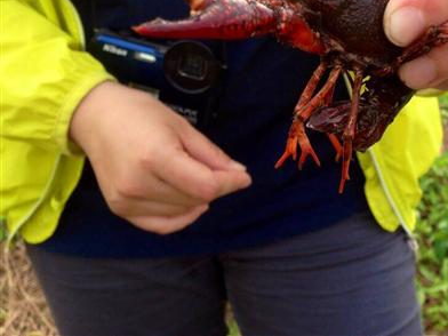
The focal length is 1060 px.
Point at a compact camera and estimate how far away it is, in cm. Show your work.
Location: (165, 71)
Edges: (92, 39), (218, 95)
Apparent span = √((218 − 92)² + (95 − 39)²) = 138 px
Real span ≈ 9.5 cm
Depth = focal length × real span / apparent span = 1060 × 9.5 / 138 = 73.0 cm
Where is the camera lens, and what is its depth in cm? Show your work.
Location: (190, 66)
Edges: (167, 52), (214, 81)
Apparent span = √((214 − 167)² + (81 − 52)²) = 55 px
Real span ≈ 3.7 cm
Depth = focal length × real span / apparent span = 1060 × 3.7 / 55 = 71.3 cm
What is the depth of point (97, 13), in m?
0.746
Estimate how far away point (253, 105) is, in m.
0.751
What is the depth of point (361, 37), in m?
0.578
